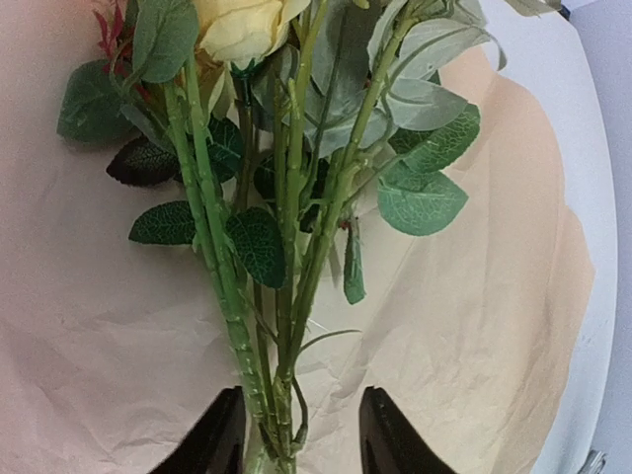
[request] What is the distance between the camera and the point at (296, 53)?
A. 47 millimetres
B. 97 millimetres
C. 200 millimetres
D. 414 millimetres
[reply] B. 97 millimetres
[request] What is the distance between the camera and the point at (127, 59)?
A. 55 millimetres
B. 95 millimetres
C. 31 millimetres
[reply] B. 95 millimetres
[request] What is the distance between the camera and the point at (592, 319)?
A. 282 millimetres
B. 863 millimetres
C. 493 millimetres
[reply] A. 282 millimetres
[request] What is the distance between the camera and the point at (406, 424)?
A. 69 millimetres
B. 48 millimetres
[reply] A. 69 millimetres
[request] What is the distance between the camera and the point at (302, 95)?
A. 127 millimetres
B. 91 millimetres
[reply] B. 91 millimetres
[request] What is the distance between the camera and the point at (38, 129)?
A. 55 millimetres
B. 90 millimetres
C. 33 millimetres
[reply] B. 90 millimetres
